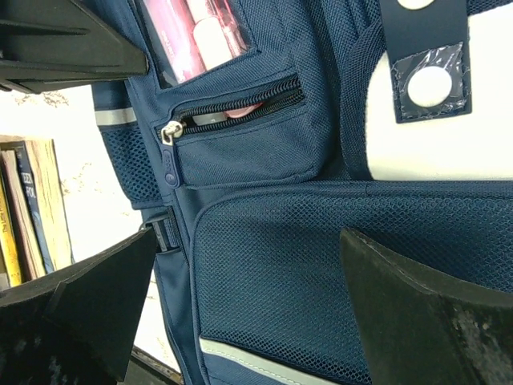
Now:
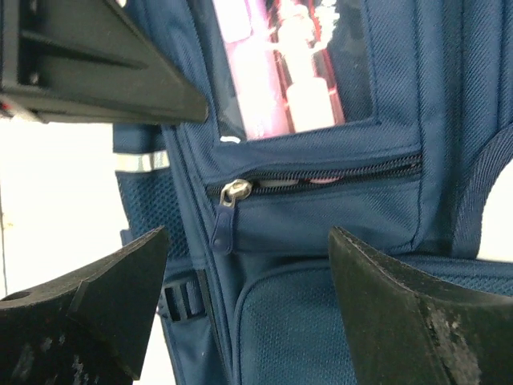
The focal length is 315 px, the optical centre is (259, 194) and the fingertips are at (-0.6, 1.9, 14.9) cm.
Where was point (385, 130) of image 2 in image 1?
[266, 57]
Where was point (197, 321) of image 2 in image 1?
[176, 253]
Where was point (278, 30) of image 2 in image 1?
out of view
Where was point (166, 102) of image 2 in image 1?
[108, 60]
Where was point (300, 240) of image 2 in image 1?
[228, 171]
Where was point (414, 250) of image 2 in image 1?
[316, 175]
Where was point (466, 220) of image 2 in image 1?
[349, 139]
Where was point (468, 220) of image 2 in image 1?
[350, 139]
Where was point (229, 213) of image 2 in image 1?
[169, 151]
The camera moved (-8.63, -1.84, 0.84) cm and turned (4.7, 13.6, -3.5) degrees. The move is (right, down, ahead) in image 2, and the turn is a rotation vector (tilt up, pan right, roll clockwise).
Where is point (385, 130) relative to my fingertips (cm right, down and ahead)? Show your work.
In image 1: (266, 57)
Lens distortion: small
Corrected for the turn = (266, 57) rotated by (-4.7, -13.6, 3.5) degrees = (199, 83)
Shift in x = 199 - 385 = -186 px
Pixels from centre = 199 - 259 = -60 px
Depth = (focal length * move right - pixels from centre * move ahead) / shift = (315 * (-8.63) - (-60) * 0.84) / (-186) = (-2718.45 - (-50.4)) / (-186) = -2668.05 / (-186) = 14.3 cm
Right of the camera = (x - centre x) * depth / focal length = (385 - 259) * 14.3 / 315 = 5.7 cm
Down from the camera = (y - centre y) * depth / focal length = (130 - 194) * 14.3 / 315 = -2.9 cm
Offset = (right, down, depth) - fingertips = (5.7, -2.9, 14.3) - (-0.6, 1.9, 14.9) = (6.3, -4.8, -0.6) cm
Is that point where the fingertips would close? no
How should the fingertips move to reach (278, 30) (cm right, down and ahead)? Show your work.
In image 1: out of view, so can't triangulate
Estimated depth: about 14.4 cm
Right of the camera = (x - centre x) * depth / focal length = (278 - 259) * 14.4 / 315 = 0.9 cm
Down from the camera = (y - centre y) * depth / focal length = (30 - 194) * 14.4 / 315 = -7.5 cm
Offset = (right, down, depth) - fingertips = (0.9, -7.5, 14.4) - (-0.6, 1.9, 14.9) = (1.5, -9.4, -0.5) cm
Is that point where the fingertips would close? no
